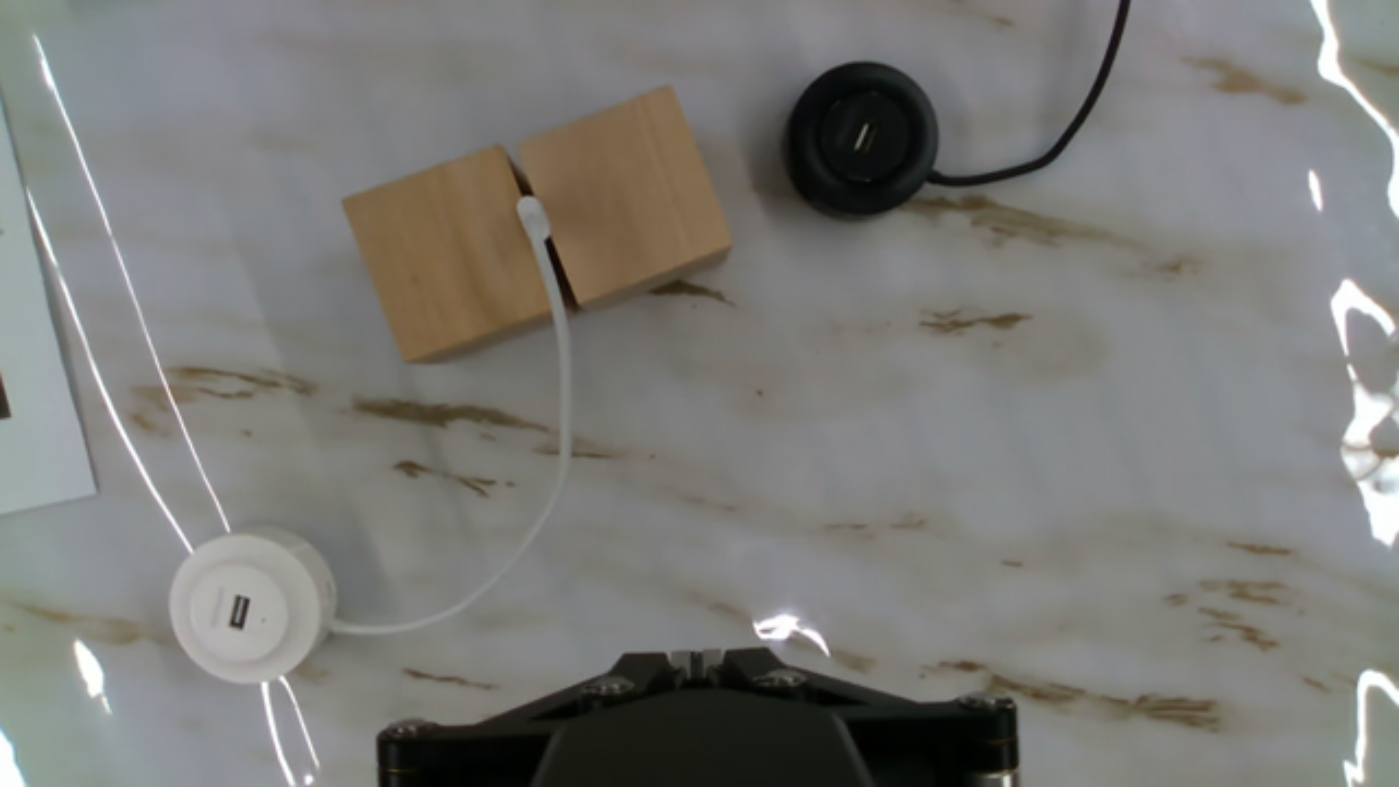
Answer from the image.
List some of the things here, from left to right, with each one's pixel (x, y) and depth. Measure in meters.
- white paper sheet: [44, 460]; 0.400 m
- wooden block: [447, 252]; 0.346 m
- wooden block: [632, 206]; 0.350 m
- black round USB hub: [862, 138]; 0.388 m

